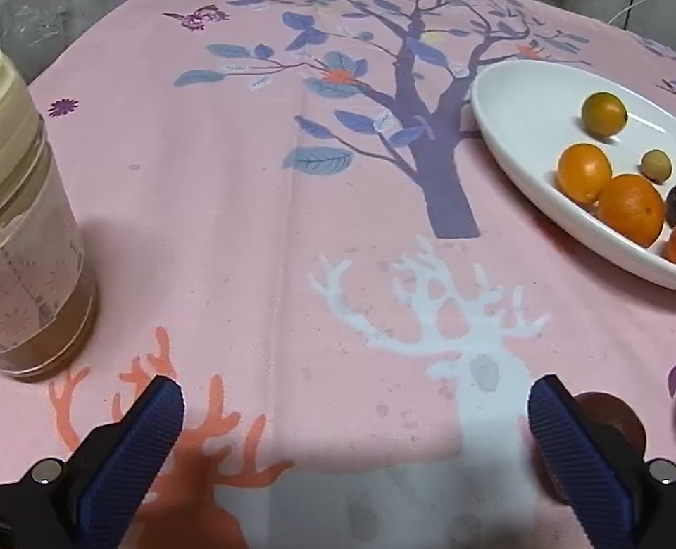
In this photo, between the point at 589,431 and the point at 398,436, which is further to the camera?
the point at 398,436

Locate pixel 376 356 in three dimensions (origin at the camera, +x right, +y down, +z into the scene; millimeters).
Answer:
(15, 33, 171)

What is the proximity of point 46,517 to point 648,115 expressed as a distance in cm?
45.9

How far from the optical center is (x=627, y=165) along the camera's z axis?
0.273 m

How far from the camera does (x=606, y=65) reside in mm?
426

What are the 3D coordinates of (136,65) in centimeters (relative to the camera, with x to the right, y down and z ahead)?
(-17.1, -17.4, 30.7)

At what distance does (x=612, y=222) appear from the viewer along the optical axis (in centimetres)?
19.4

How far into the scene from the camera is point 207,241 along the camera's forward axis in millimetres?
199

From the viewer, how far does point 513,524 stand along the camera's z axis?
0.422ft

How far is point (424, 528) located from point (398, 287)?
0.104m

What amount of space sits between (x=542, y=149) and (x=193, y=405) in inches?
10.44

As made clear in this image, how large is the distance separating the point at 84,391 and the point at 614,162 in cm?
35.8

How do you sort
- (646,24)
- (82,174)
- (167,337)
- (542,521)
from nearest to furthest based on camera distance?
(542,521)
(167,337)
(82,174)
(646,24)

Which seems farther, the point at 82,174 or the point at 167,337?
the point at 82,174

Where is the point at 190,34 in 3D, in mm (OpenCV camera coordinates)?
(-143, -226, 351)

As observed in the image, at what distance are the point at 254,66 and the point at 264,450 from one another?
0.949 ft

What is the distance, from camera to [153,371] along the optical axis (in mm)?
156

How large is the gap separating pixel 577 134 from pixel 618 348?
19.3 centimetres

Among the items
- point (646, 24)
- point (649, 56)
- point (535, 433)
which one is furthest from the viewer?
point (646, 24)

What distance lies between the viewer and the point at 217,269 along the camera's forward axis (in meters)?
0.190

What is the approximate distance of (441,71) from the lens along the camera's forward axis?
0.334m

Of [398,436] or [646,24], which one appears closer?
[398,436]

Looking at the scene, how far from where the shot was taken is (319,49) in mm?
340
